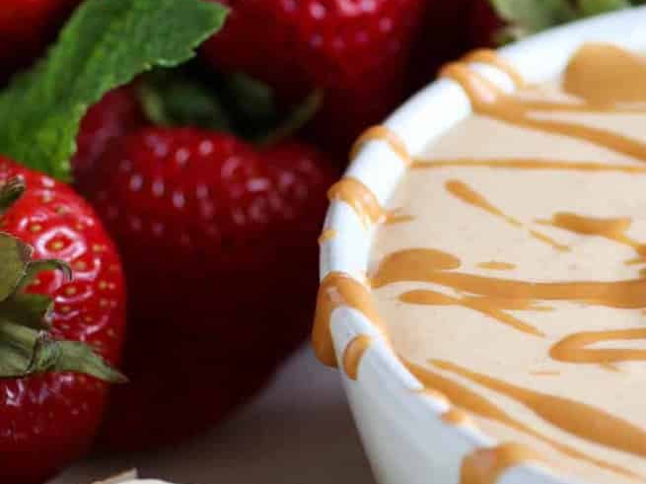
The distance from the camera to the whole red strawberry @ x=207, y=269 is 0.326 metres.
